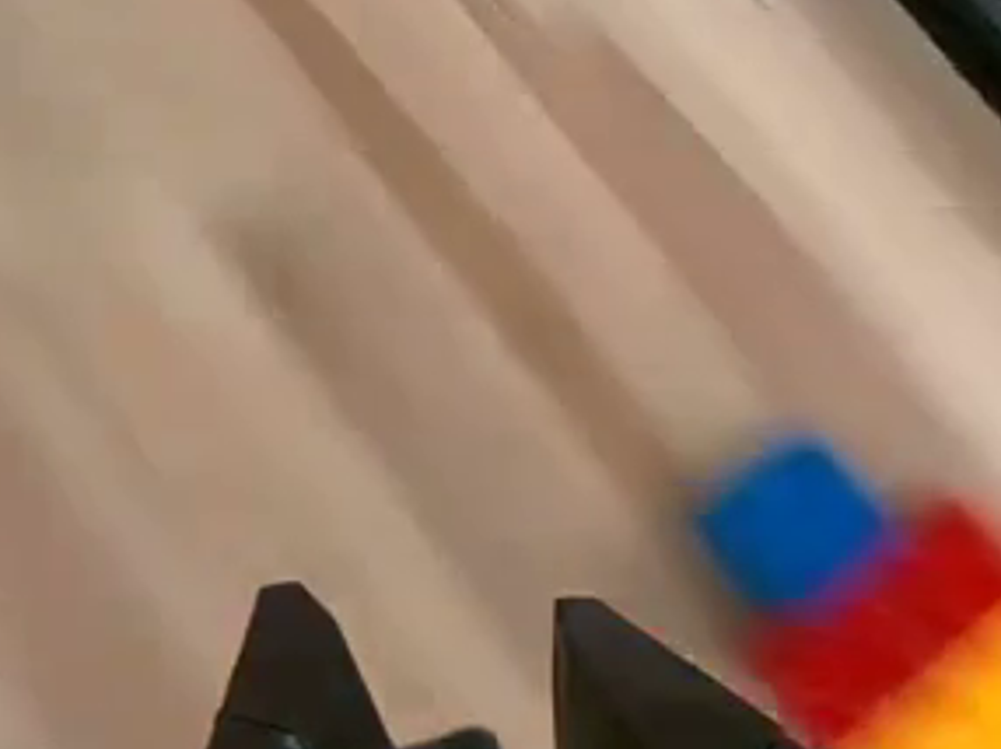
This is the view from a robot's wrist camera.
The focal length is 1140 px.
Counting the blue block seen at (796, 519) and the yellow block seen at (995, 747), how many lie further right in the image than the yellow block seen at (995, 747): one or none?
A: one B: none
B
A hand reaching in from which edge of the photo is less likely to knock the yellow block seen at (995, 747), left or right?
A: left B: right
A
